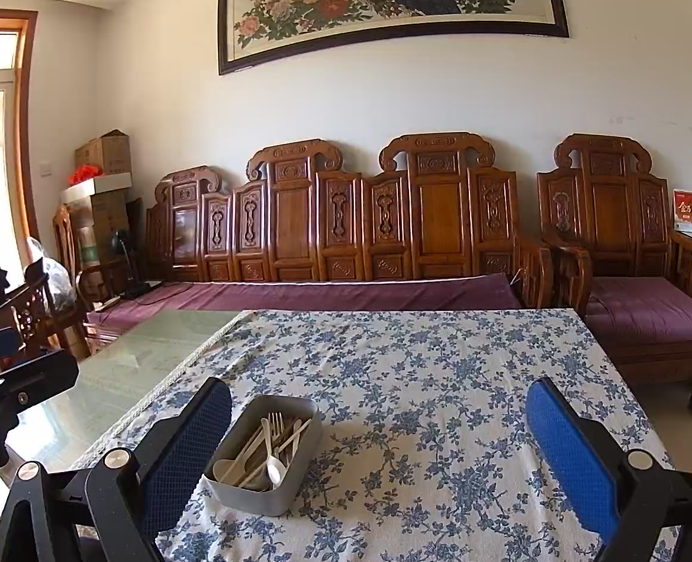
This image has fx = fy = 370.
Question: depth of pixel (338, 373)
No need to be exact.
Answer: 0.7 meters

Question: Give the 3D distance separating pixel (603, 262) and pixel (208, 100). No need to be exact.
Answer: 2.2 meters

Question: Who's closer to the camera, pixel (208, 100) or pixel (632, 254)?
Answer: Pixel (632, 254)

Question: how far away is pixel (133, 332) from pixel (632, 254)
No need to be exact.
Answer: 2.0 meters

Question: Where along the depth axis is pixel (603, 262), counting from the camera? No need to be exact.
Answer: 1.3 meters

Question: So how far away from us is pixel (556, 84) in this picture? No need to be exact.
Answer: 1.3 meters

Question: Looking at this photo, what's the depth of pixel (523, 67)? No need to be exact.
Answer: 1.3 meters

